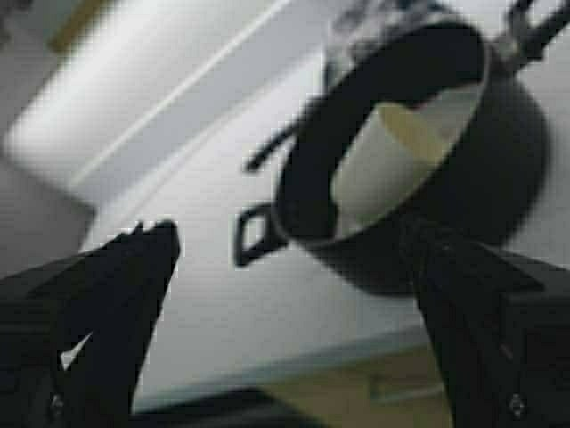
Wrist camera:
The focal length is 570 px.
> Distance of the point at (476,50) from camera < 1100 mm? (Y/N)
Y
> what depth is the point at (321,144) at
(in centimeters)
about 57.8 cm
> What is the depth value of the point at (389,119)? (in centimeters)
about 44.5 cm
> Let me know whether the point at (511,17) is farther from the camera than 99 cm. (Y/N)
N
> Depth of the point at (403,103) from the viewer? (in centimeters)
about 58.6 cm
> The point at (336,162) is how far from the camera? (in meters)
about 0.589 m
